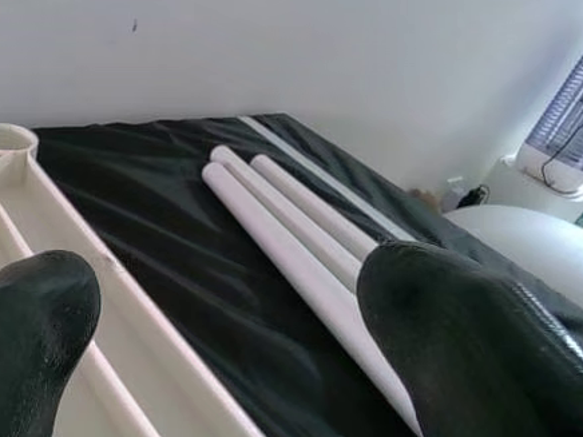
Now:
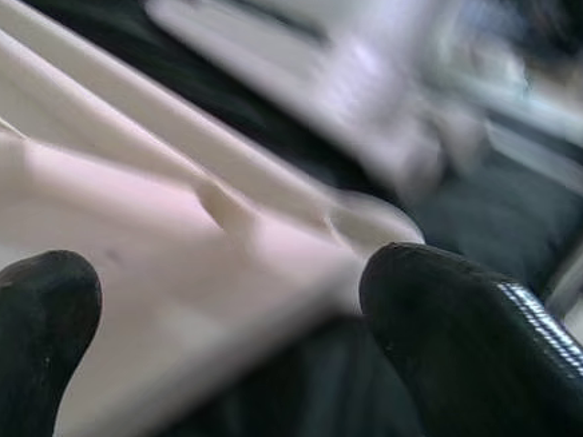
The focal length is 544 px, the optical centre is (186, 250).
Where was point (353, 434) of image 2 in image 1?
out of view
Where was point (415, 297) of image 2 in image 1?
on the gripper
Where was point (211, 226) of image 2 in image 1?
out of view
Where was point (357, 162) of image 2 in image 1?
out of view
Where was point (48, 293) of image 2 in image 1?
on the gripper
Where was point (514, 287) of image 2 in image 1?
on the gripper
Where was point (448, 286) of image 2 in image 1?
on the gripper
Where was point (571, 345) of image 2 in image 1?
on the gripper
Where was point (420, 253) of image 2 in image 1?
on the gripper
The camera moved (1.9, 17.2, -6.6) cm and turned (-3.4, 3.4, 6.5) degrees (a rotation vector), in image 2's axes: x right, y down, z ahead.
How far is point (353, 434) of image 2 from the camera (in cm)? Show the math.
Match in image 1: out of view, so can't triangulate
Depth by eye ≈ 22.0 cm
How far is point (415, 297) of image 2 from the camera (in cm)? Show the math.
Match in image 1: it moves with the camera, so can't triangulate
Depth by eye ≈ 8.4 cm
